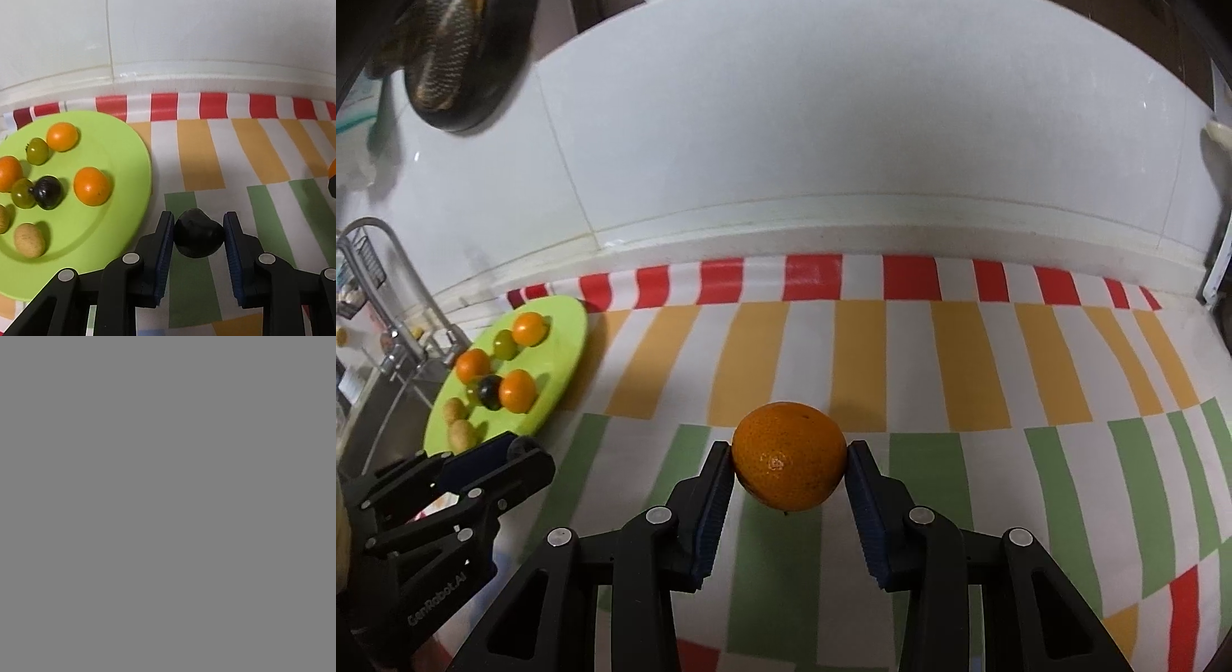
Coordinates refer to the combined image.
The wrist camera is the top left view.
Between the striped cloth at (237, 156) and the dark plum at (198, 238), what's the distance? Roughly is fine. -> My estimate is 14 cm.
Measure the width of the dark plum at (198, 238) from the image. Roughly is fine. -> Roughly 3 cm.
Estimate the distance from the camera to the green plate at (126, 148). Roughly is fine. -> Depth: 21 cm.
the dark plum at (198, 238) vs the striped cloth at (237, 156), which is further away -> The striped cloth is more distant.
